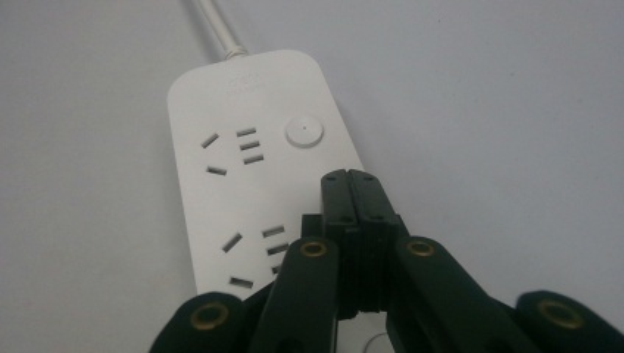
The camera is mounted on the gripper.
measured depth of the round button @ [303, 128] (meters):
0.13
